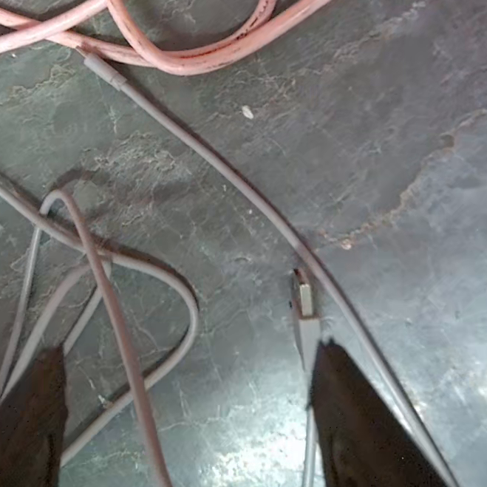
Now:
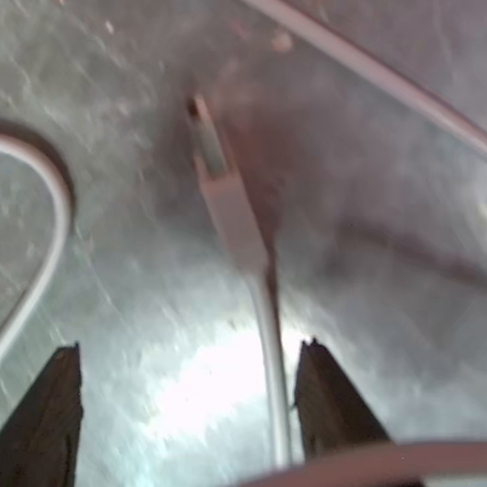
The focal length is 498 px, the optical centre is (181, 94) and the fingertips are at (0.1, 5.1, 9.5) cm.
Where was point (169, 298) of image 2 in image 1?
[254, 378]
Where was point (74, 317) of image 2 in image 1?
[191, 377]
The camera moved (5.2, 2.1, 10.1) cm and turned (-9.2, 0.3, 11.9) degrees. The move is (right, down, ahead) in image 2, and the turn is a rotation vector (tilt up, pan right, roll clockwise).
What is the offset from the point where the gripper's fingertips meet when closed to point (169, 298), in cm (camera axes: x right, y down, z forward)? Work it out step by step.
Match in image 1: (254, 378)
Lens distortion: small
Corrected for the turn = (254, 378) rotated by (9.2, -0.3, -11.9) degrees = (291, 262)
Disparity in x = 291 - 169 = 122 px
Pixels from centre = 291 - 181 = 110 px
Depth = (focal length * move right - pixels from centre * move ahead) / disparity = (498 * 5.2 - 110 * 10.1) / 122 = (2589.6 - 1111) / 122 = 1478.6 / 122 = 12.1 cm
Right of the camera ≈ -0.3 cm
Down from the camera ≈ 4.6 cm
From the fingertips = (right, down, depth) - fingertips = (-0.3, 4.6, 12.1) - (0.1, 5.1, 9.5) = (-0.4, -0.5, 2.6) cm
Would closing now pinch that exact spot? no
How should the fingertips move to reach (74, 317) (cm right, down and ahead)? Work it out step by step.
Match in image 1: (191, 377)
Lens distortion: small
Corrected for the turn = (191, 377) rotated by (9.2, -0.3, -11.9) degrees = (234, 273)
Disparity in x = 234 - 74 = 160 px
Pixels from centre = 234 - 181 = 53 px
Depth = (focal length * move right - pixels from centre * move ahead) / disparity = (498 * 5.2 - 53 * 10.1) / 160 = (2589.6 - 535.3) / 160 = 2054.3 / 160 = 12.8 cm
Right of the camera ≈ -2.8 cm
Down from the camera ≈ 5.4 cm
From the fingertips = (right, down, depth) - fingertips = (-2.8, 5.4, 12.8) - (0.1, 5.1, 9.5) = (-2.9, 0.3, 3.3) cm
Would closing now pinch that exact spot? no
